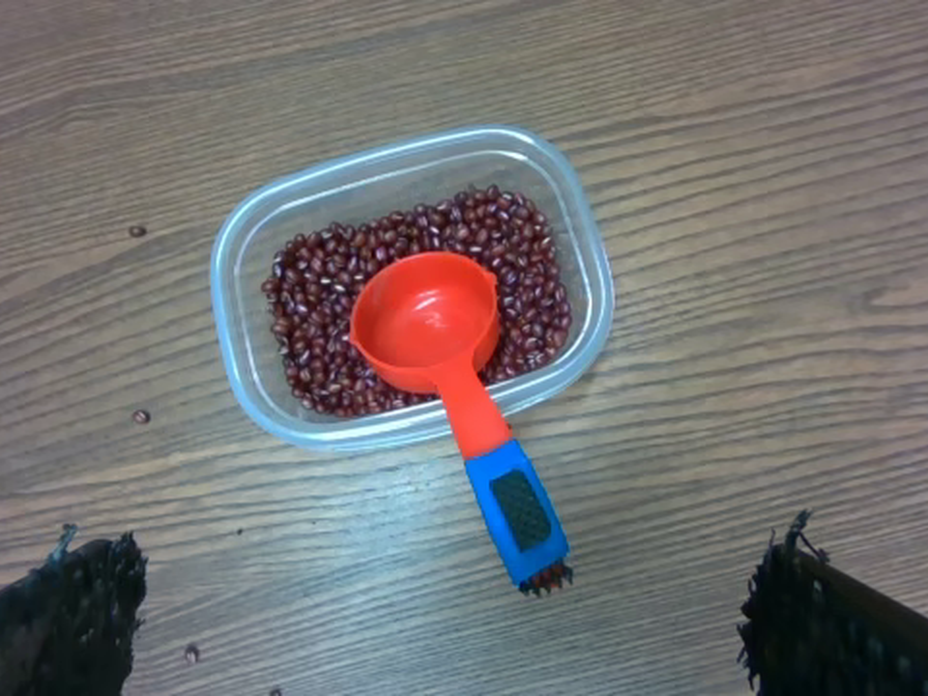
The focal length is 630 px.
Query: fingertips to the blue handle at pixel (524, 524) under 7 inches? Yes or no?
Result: yes
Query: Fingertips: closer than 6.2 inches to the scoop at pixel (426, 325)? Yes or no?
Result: no
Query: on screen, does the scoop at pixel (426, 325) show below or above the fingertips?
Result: In the image, the scoop at pixel (426, 325) is above the fingertips.
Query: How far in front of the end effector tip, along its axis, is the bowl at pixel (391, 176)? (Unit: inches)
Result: I'd say 8.1 inches.
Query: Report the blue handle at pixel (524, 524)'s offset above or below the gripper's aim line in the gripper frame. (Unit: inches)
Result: The gripper should go 2.7 inches down.
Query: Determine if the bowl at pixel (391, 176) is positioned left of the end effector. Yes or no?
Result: yes
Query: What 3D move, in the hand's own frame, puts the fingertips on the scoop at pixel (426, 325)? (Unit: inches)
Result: The gripper should go 0.5 inches left, 1.6 inches down and 7.8 inches forward.
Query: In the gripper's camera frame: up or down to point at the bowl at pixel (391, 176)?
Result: Up, in the image.
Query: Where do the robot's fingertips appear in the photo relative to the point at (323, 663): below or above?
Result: The robot's fingertips appear above the point at (323, 663) in the photo.
